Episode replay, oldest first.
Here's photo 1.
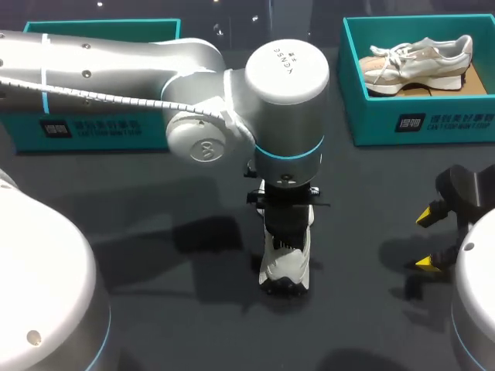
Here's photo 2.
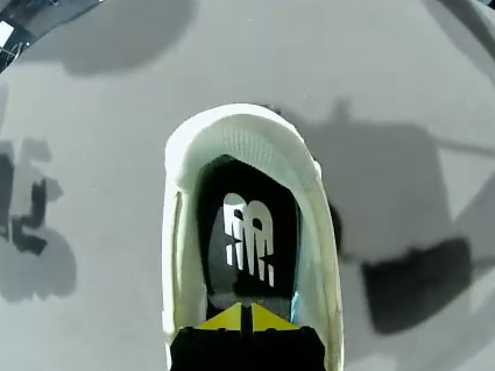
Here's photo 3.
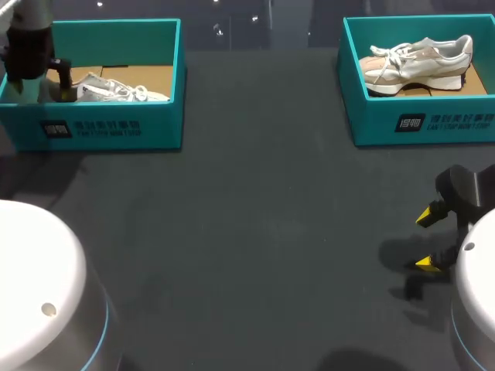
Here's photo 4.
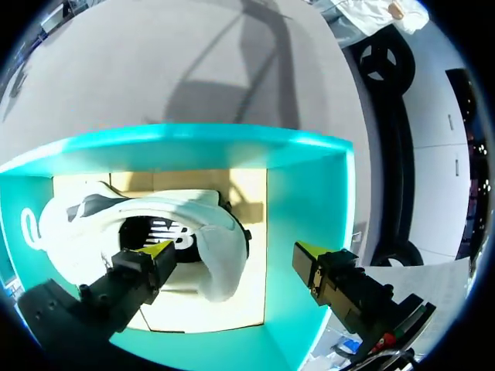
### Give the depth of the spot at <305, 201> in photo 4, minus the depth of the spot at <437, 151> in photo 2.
-3.7cm.

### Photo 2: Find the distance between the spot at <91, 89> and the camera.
~20.3cm.

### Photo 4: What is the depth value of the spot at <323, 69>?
~25.5cm.

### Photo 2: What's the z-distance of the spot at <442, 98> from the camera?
~17.4cm.

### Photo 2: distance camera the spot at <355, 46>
~18.4cm.

